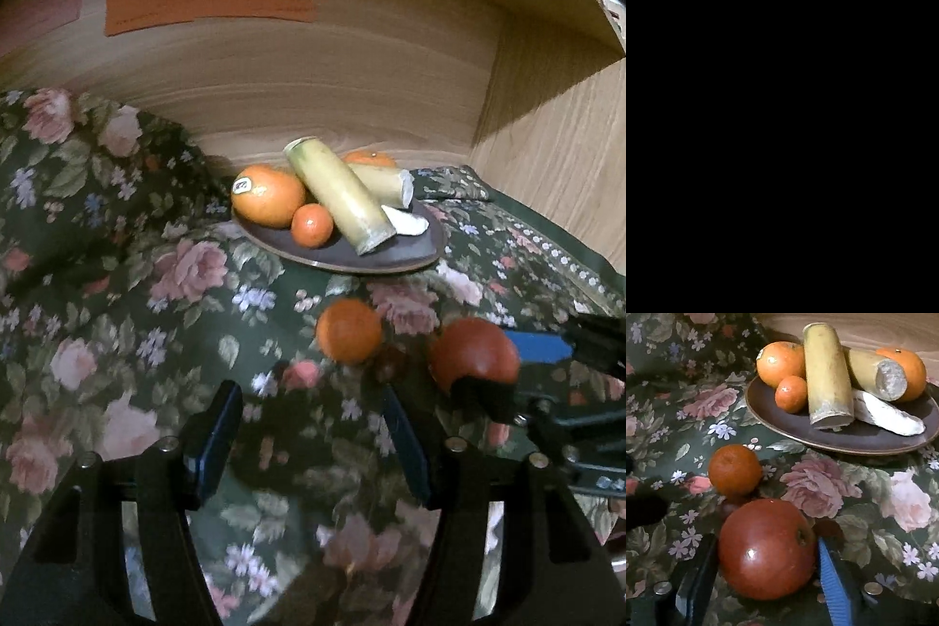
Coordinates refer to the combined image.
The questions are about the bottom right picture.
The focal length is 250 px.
Width across the loose mandarin at <734, 469>, please.
A: 11.2 centimetres B: 3.8 centimetres C: 2.2 centimetres D: 6.5 centimetres
Answer: B
For the plate at <928, 425> and the loose mandarin at <734, 469>, whose distance to the camera is larger?
A: the loose mandarin B: the plate
Answer: B
Checking: how far is the plate at <928, 425> from the loose mandarin at <734, 469>?
A: 25.7 centimetres B: 11.5 centimetres C: 38.4 centimetres D: 17.2 centimetres
Answer: D
